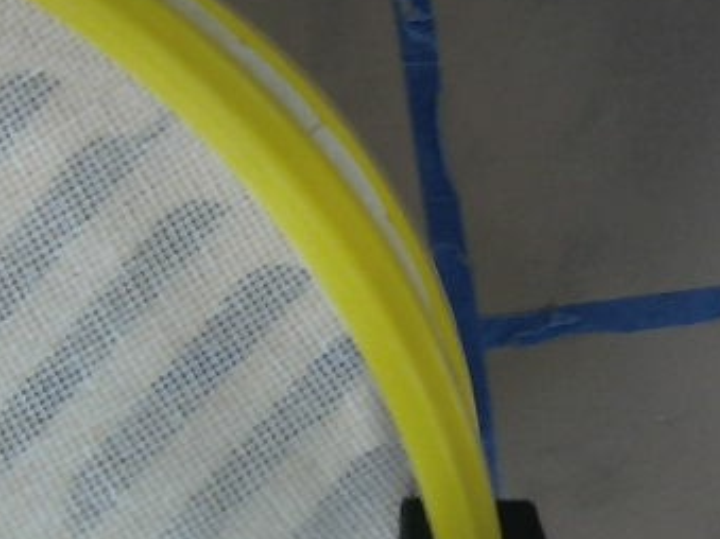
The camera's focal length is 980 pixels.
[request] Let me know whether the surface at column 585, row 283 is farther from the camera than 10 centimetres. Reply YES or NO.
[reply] YES
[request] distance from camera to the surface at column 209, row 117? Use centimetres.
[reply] 12 centimetres
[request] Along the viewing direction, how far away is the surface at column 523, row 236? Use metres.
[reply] 0.27 metres
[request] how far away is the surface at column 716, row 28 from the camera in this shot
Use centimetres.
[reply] 25 centimetres
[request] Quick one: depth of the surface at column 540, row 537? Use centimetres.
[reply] 15 centimetres
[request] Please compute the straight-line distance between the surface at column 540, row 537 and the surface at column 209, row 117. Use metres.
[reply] 0.08 metres
